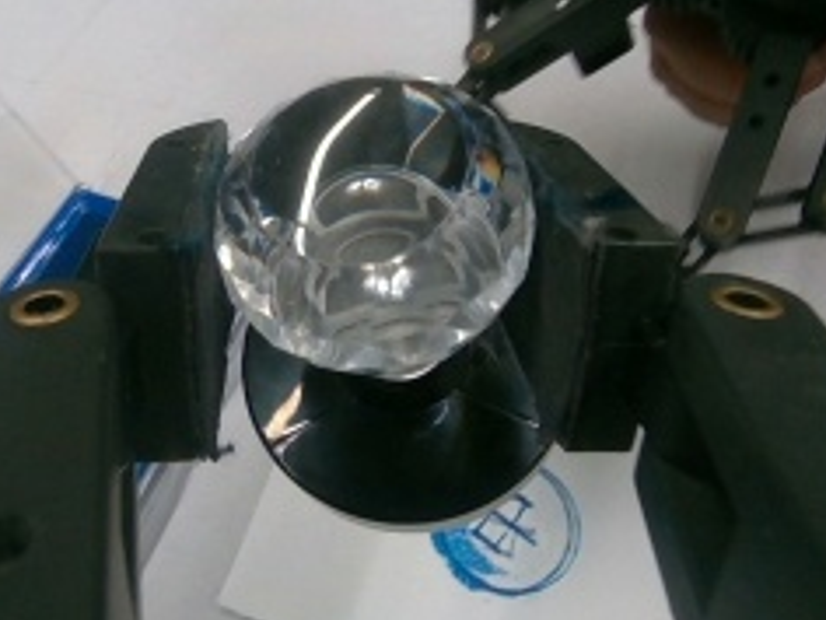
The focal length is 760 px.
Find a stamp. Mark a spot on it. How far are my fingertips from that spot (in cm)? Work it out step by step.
Where the fingertips would meet: at (353, 202), depth ≈ 10.8 cm
Stamp: at (512, 555), depth ≈ 21.0 cm
Ahead = object depth - fingertip depth = 21.0 - 10.8 = 10.2 cm
Right of the fingertips ≈ 4.9 cm
Down from the fingertips ≈ 9.3 cm
Straight-line distance = √(ahead² + right² + down²) = √(10.2² + 4.9² + 9.3²) = 14.6 cm
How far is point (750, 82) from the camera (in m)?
0.17
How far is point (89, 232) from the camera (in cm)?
28.2
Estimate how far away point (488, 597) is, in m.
0.20
